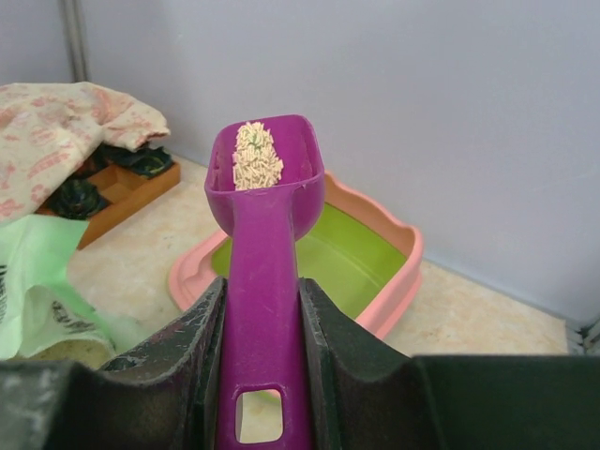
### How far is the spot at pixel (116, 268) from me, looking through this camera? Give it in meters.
0.649 meters.

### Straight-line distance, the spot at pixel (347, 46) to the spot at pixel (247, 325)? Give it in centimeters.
66.4 centimeters.

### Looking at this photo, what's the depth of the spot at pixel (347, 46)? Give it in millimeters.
683 millimeters.

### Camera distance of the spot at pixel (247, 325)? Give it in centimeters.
11.3 centimeters.

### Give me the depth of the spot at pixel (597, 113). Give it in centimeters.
60.3 centimeters.

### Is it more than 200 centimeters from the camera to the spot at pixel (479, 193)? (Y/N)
N.

